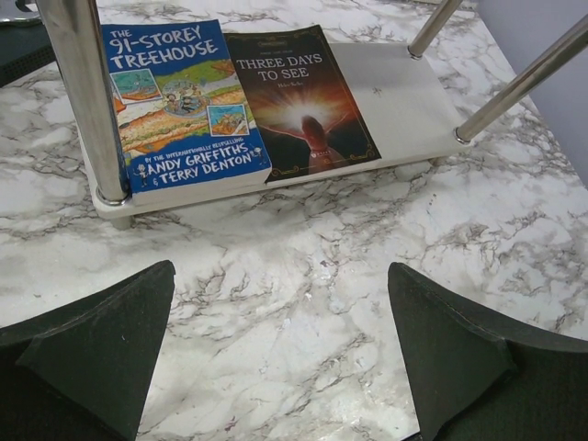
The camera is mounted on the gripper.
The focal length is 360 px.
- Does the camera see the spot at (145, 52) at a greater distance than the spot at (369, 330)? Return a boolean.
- false
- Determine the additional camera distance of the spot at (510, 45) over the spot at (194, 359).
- 450 mm
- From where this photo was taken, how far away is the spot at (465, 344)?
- 83 mm
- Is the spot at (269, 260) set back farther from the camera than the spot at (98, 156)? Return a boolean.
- true
